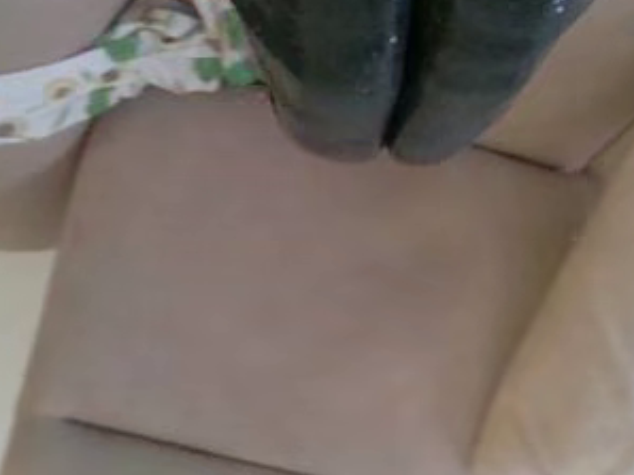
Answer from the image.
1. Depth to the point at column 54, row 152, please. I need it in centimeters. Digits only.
89.7
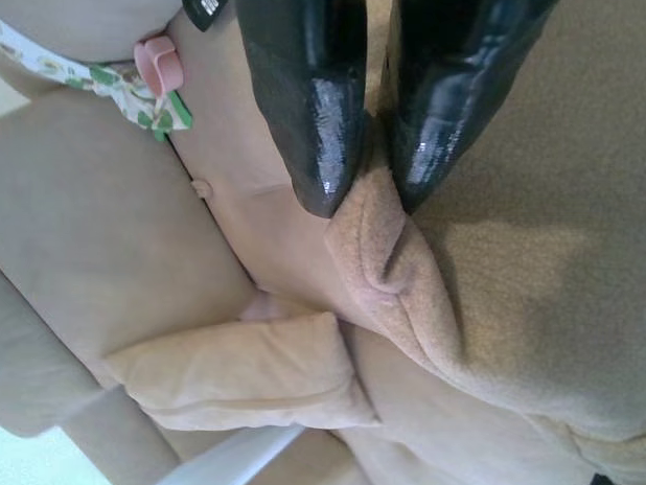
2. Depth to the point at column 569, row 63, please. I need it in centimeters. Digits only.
10.7
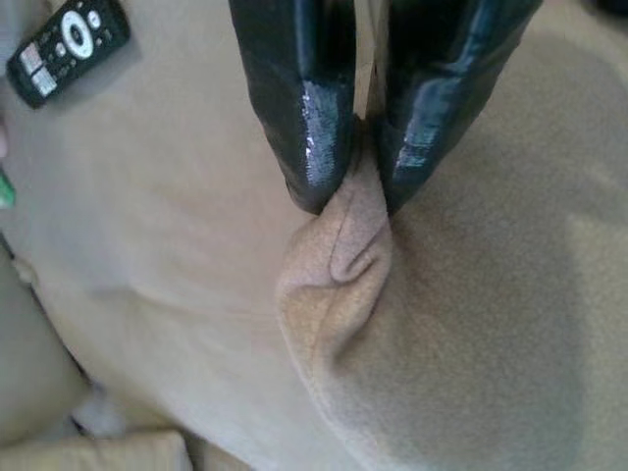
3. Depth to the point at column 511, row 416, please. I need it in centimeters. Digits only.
9.5
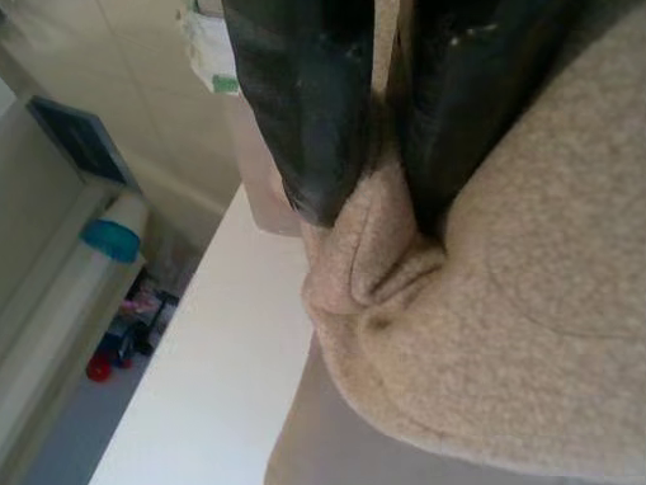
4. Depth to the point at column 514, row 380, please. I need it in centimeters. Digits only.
7.1
